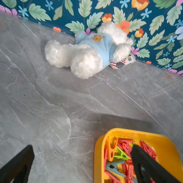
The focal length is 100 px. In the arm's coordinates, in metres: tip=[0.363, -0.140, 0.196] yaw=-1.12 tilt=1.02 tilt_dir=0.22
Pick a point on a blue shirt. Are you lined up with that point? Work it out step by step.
Blue shirt: pixel (105, 47)
Spot straight below the gripper: (57, 151)
Gap right in the picture: about 0.094 m
Gap up in the picture: about 0.261 m
Picture right, in the arm's axes = (cos(yaw), sin(yaw)) = (cos(-1.12), sin(-1.12)) = (0.436, -0.900)
Picture up, in the arm's axes = (-sin(yaw), cos(yaw)) = (0.900, 0.436)
Move = gap right * picture right + gap up * picture up = 0.094 * (0.436, -0.900) + 0.261 * (0.900, 0.436) = (0.276, 0.029) m
Target = tip + move = (0.363, -0.140) + (0.276, 0.029) = (0.639, -0.111) m
Length of the move = sqrt(0.276^2 + 0.029^2) = 0.278 m
Lined up (within 0.02 m)? 0.278 >= 0.02, so no
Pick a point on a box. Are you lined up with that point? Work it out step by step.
Box: pixel (99, 151)
Spot straight below the gripper: (57, 151)
Gap right in the picture: about 0.087 m
Gap up in the picture: about 0.000 m
Picture right, in the arm's axes = (cos(yaw), sin(yaw)) = (cos(-1.12), sin(-1.12)) = (0.436, -0.900)
Picture up, in the arm's axes = (-sin(yaw), cos(yaw)) = (0.900, 0.436)
Move = gap right * picture right + gap up * picture up = 0.087 * (0.436, -0.900) + 0.000 * (0.900, 0.436) = (0.038, -0.078) m
Target = tip + move = (0.363, -0.140) + (0.038, -0.078) = (0.401, -0.218) m
Length of the move = sqrt(0.038^2 + (-0.078)^2) = 0.087 m
Lined up (within 0.02 m)? 0.087 >= 0.02, so no
